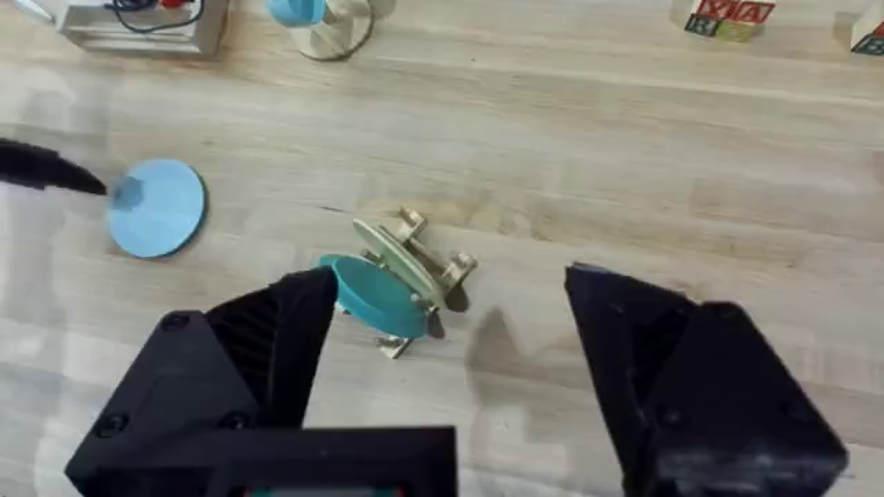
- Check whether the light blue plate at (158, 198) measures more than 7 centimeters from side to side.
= yes
